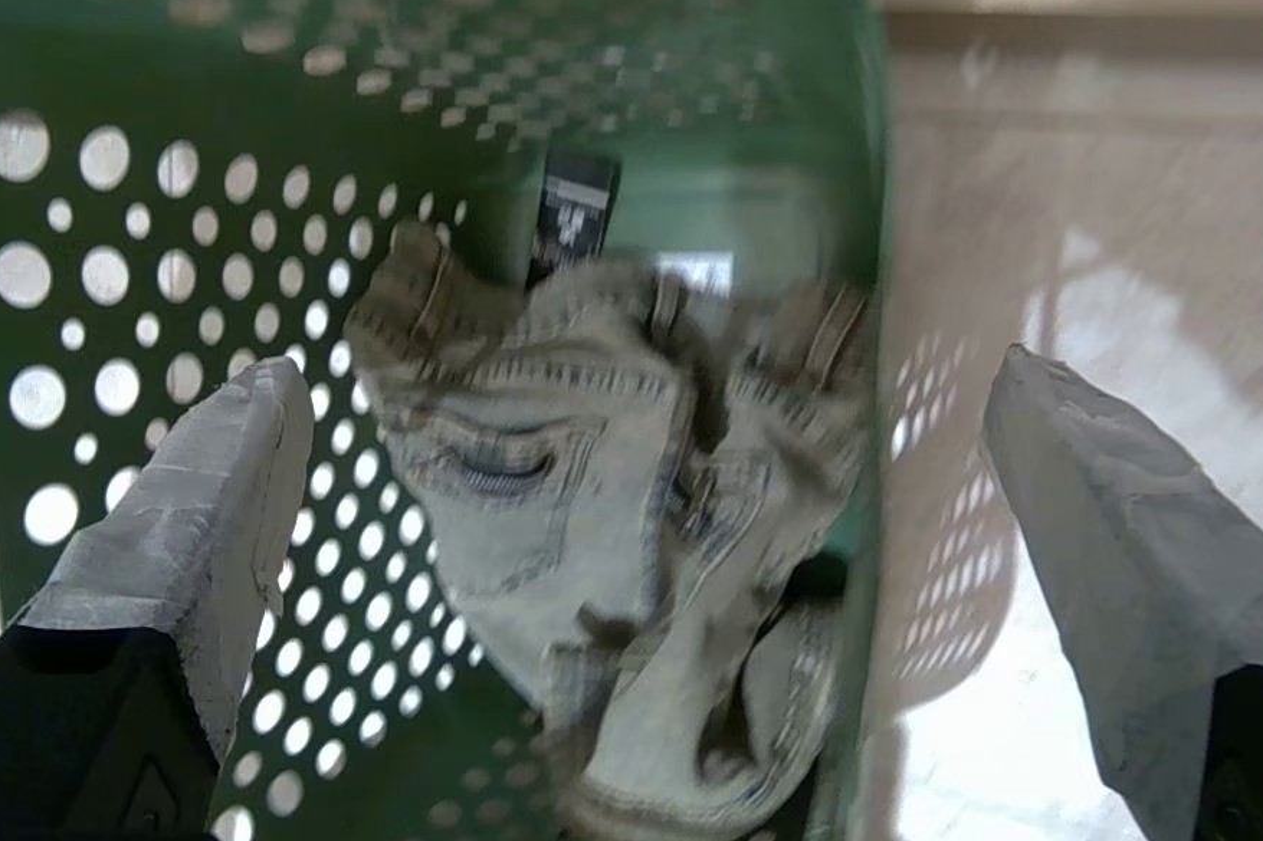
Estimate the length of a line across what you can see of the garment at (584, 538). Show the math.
Physical size ≈ 25.8 cm
Endpoints: (553, 779), (622, 260)
Size in the image = sqrt((622 - 553)^2 + (779 - 260)^2) = 524 px
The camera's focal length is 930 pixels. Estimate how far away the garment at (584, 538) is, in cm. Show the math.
Distance from the camera = focal length * physical size / size in the image = 930 * 25.8 / 524 = 45.8 cm
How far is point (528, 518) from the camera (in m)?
0.48
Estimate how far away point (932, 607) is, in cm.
47.5
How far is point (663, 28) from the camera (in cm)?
31.7
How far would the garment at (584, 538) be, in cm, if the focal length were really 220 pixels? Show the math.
Distance from the camera = focal length * physical size / size in the image = 220 * 25.8 / 524 = 10.8 cm
